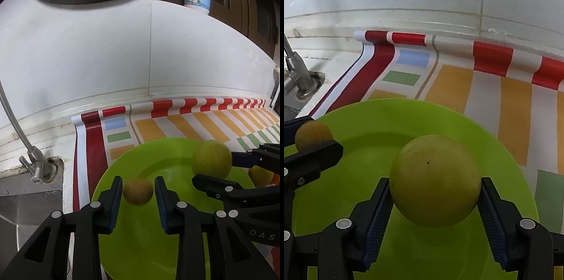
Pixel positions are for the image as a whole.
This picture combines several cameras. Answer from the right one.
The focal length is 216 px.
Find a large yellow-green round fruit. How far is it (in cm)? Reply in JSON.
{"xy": [435, 179], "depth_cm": 9.0}
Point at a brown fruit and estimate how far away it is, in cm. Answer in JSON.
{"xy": [311, 133], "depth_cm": 12.8}
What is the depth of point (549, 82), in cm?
21.8
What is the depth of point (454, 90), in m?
0.23
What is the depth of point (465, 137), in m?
0.17
